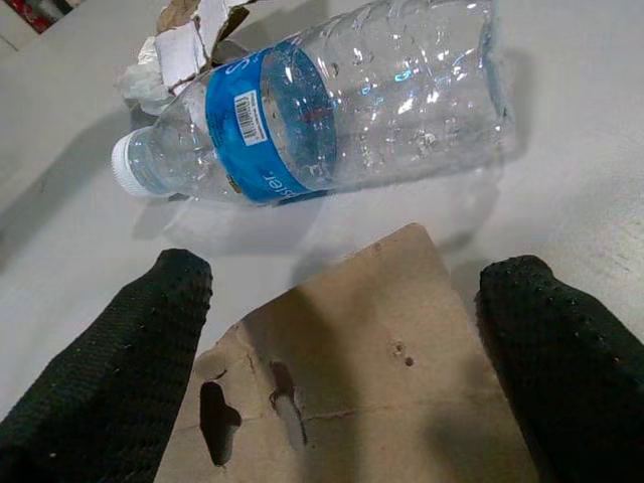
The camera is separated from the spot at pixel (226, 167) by 14.9 cm.
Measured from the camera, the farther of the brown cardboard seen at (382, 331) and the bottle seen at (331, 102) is the bottle.
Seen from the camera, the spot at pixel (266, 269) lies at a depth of 15.4 cm.
